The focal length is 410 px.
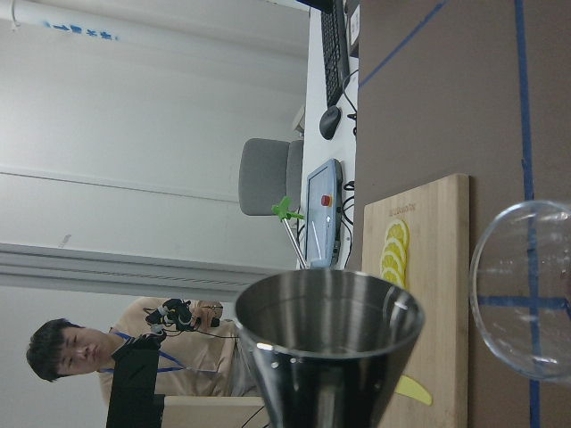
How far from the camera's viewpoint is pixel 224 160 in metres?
2.77

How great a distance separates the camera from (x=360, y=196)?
2.507ft

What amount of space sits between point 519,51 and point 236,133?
250.2 cm

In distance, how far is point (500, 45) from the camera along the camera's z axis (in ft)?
1.49

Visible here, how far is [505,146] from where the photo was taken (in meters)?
0.43

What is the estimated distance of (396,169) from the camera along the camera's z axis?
647 millimetres

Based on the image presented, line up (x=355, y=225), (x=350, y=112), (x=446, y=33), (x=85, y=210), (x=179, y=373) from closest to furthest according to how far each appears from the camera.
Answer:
1. (x=446, y=33)
2. (x=355, y=225)
3. (x=350, y=112)
4. (x=179, y=373)
5. (x=85, y=210)

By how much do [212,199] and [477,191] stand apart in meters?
2.33

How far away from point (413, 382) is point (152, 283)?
1.324ft

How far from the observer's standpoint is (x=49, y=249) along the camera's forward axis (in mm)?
622

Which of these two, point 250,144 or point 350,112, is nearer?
point 350,112

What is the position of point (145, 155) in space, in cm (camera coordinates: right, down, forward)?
(-88.8, -38.6, 263.1)

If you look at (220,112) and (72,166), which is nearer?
(72,166)

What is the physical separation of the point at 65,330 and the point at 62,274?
37.95 inches

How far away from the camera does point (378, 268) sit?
63.1 centimetres

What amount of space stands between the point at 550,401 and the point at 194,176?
8.250ft

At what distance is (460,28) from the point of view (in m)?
0.53

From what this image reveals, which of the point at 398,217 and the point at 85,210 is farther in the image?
the point at 85,210

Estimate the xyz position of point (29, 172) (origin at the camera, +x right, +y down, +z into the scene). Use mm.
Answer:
(-1503, -258, 2428)

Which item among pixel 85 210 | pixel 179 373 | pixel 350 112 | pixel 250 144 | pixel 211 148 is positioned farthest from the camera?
pixel 211 148

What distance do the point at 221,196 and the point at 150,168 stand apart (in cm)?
47.7

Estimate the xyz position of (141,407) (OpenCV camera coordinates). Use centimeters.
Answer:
(-41.4, 54.9, 118.6)

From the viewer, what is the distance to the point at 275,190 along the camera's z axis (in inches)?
85.28
